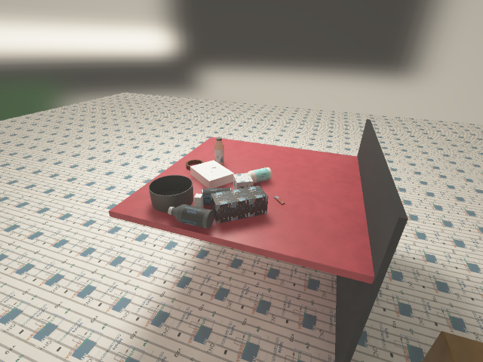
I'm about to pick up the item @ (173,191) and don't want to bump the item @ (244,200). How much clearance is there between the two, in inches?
3.7 in
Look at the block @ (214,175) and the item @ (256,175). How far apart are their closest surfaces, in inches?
1.5 in
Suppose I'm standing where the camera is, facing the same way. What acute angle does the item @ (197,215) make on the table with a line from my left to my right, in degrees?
19 degrees
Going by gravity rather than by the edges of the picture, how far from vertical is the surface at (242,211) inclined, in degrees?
0 degrees
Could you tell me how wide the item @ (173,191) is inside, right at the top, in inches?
6.6 in
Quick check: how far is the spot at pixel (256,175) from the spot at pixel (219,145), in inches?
11.4 in
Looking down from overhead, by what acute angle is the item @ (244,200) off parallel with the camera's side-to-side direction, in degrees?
20 degrees
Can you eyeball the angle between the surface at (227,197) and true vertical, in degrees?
90 degrees
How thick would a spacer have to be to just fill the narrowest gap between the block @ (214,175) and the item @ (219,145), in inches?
1.6 in
